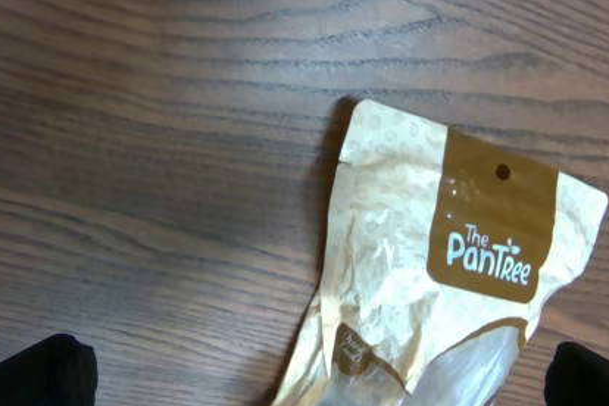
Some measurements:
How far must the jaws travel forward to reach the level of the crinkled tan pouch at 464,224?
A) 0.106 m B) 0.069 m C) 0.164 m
A)
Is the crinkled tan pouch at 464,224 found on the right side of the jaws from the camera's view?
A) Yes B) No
A)
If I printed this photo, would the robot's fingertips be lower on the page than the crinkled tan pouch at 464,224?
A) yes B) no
A)
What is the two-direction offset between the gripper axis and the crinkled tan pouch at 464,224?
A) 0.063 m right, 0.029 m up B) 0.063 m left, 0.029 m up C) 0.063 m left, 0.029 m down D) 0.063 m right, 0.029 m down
D)
